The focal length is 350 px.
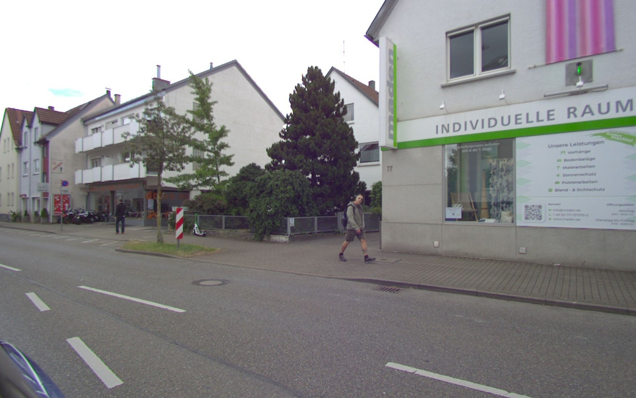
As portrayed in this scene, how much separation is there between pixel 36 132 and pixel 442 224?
3893cm

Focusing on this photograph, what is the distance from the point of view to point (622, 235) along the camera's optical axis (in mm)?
7612

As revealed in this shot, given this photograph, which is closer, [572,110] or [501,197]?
[572,110]

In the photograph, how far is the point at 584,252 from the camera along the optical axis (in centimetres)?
798

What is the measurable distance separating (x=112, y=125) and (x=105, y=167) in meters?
4.09

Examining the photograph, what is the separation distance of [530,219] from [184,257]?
9.58m

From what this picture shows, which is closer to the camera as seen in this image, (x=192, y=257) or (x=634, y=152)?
(x=634, y=152)

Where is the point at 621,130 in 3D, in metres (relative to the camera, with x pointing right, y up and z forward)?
(6.52, 1.43, 7.68)

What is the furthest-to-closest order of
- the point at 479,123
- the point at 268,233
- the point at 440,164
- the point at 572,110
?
the point at 268,233, the point at 440,164, the point at 479,123, the point at 572,110

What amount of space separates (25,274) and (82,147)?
2660cm

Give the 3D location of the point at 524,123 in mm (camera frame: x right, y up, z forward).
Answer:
(5071, 1806, 8692)

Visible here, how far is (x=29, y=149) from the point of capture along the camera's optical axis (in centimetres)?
3388

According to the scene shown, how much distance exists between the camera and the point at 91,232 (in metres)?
22.0

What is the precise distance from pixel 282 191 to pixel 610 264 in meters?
9.94

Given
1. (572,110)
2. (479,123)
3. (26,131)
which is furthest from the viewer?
(26,131)

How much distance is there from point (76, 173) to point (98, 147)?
17.1ft

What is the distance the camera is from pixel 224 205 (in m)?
18.9

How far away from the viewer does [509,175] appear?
9.84m

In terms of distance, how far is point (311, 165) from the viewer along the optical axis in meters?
15.0

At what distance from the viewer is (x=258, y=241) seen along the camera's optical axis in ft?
45.8

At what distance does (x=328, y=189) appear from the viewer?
606 inches

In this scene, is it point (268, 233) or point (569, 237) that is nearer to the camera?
point (569, 237)

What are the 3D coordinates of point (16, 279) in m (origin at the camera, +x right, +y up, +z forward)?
(-6.26, -1.63, 7.05)
